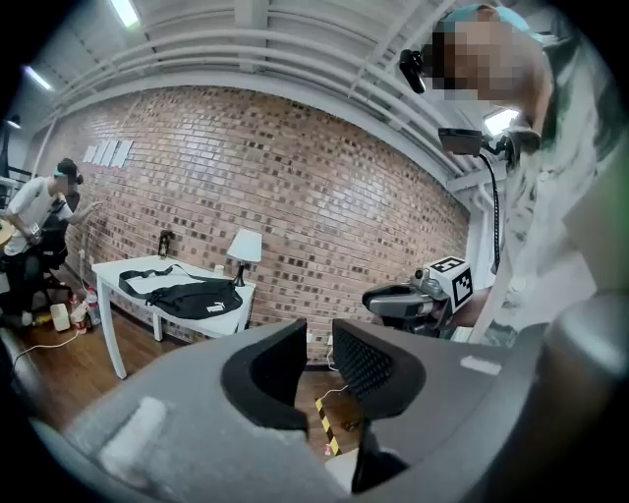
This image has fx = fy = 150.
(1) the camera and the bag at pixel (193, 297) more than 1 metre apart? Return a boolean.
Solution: false
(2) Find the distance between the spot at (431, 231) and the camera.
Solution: 146.9 centimetres
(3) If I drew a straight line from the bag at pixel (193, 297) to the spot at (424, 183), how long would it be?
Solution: 217.8 centimetres
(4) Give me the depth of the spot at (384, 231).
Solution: 129.2 centimetres
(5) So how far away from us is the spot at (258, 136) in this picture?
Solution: 97.4 centimetres
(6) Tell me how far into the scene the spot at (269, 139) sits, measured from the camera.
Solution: 99.7 centimetres
